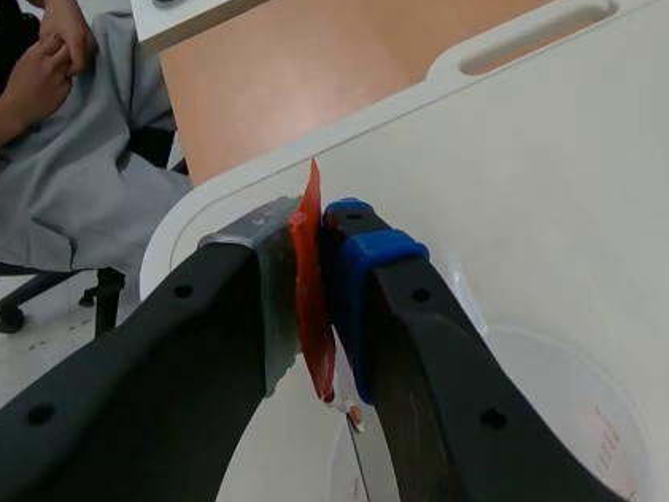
Is the orange handle at (310, 277) nearer than 20 cm to the camera or not? Reply YES or NO.
YES.
How far off is the spot at pixel (428, 213) from whoever took this picture?
32.9 cm.
distance from the orange handle at (310, 277) to the spot at pixel (428, 213)?
21.6 cm.
What's the depth to the spot at pixel (660, 173)?
30.1 cm.
What's the camera's distance to the spot at pixel (375, 269)?
9.9 cm.
For this image, determine the depth of the spot at pixel (113, 231).
94.6 cm.
Give the depth of the spot at pixel (234, 428) relative to the camera.
10.2 cm.
How far into the scene is the spot at pixel (80, 23), counting from the camera?
102.4 cm.
